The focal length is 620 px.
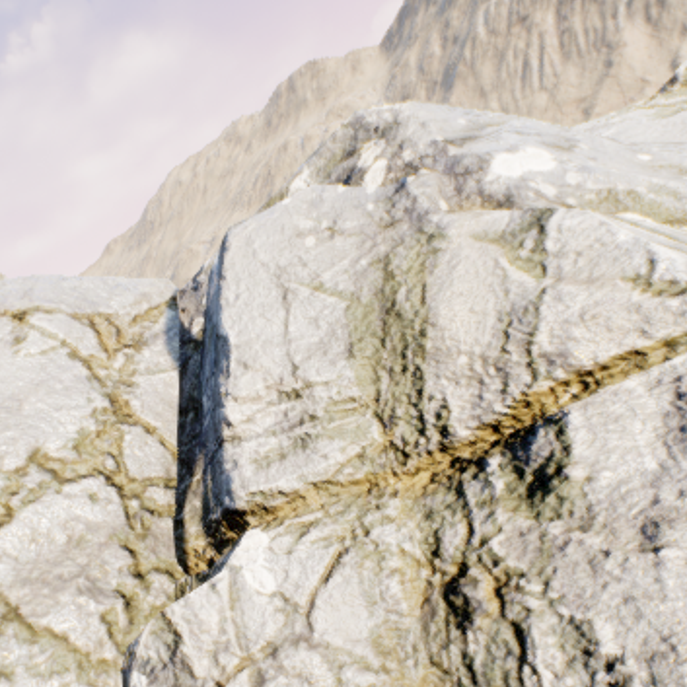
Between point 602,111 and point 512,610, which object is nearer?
point 512,610

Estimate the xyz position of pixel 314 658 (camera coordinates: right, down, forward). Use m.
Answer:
(-0.20, 2.14, 4.00)

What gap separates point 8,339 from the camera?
266 inches

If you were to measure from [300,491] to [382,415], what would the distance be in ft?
2.88

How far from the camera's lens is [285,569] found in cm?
436

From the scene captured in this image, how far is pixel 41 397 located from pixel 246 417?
2.73m

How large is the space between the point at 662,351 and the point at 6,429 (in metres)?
5.61

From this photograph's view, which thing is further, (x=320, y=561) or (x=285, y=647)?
(x=320, y=561)

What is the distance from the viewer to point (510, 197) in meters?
5.61

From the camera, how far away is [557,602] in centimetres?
366

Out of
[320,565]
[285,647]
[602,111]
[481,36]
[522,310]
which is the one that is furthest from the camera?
[481,36]

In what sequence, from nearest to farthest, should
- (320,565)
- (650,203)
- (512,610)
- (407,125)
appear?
(512,610) < (320,565) < (650,203) < (407,125)

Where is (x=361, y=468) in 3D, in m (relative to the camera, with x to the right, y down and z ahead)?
(0.12, 0.98, 4.82)

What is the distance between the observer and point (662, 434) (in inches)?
150

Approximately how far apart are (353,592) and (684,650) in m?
1.89

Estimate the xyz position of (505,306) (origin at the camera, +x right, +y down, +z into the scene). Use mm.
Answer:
(1117, -226, 4813)

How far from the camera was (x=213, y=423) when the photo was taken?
220 inches

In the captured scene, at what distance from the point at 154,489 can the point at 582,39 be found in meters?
64.3

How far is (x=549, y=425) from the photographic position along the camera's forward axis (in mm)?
4192

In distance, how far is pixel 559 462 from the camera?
13.3 ft

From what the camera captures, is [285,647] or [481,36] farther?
[481,36]

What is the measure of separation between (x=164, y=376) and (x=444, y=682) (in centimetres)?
489

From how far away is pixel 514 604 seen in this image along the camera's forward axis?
3805 millimetres
